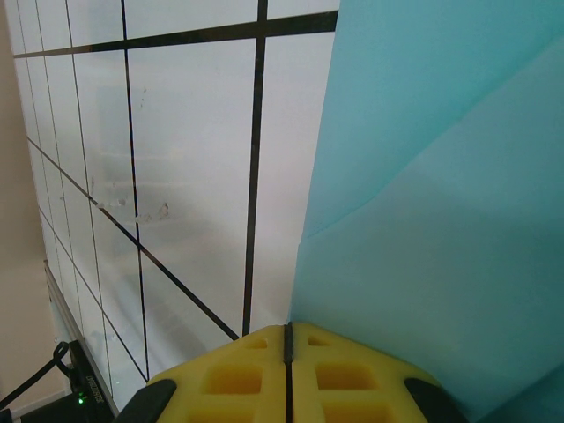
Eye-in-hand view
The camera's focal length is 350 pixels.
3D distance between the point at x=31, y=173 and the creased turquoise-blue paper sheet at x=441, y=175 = 24 inches.
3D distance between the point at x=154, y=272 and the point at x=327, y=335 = 5 inches.
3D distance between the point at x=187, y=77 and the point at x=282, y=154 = 2 inches.
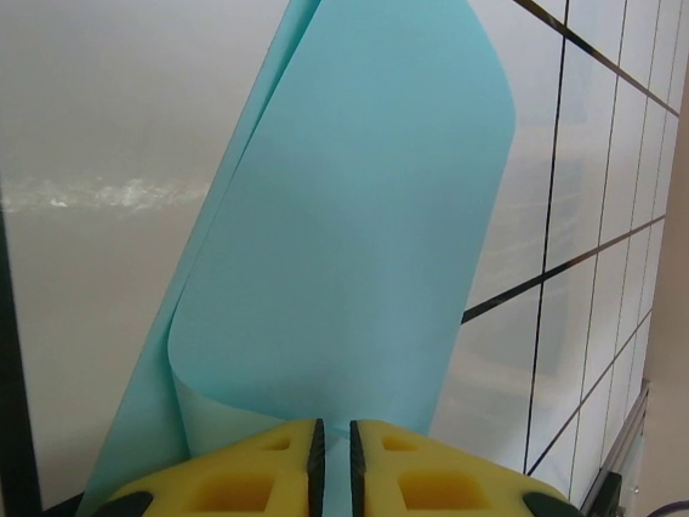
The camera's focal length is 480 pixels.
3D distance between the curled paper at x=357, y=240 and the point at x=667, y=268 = 23 inches.
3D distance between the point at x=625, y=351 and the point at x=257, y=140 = 17 inches.
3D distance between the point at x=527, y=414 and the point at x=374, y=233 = 6 inches.
